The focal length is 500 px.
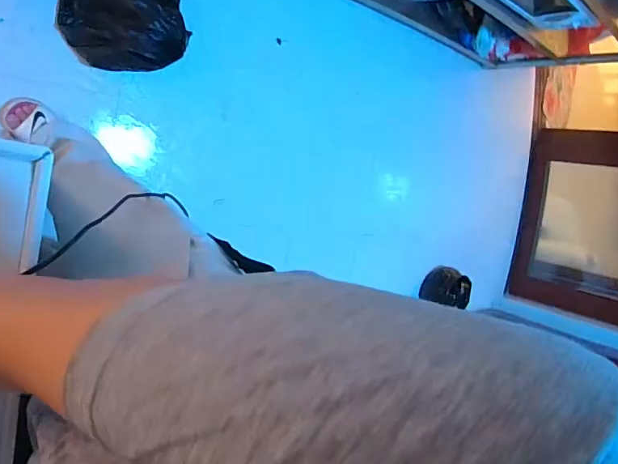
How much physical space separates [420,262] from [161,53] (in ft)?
4.665

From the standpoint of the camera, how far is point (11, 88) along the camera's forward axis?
3.239 ft

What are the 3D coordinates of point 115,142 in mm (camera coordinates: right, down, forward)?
(-485, -223, 1169)

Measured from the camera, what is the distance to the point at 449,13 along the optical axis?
1672 mm

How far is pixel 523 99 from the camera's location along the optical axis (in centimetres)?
228.0

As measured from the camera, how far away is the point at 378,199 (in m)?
1.858

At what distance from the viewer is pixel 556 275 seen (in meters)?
2.486

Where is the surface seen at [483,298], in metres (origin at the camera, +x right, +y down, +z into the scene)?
(0.931, 0.369, 2.479)

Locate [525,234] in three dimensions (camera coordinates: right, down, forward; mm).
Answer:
(1191, 65, 2518)

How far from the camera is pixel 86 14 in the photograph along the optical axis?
0.981 metres

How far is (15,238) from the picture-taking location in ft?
1.254

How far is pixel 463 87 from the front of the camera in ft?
6.525

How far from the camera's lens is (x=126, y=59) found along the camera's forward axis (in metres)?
1.072

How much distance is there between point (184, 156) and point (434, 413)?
127.5 centimetres
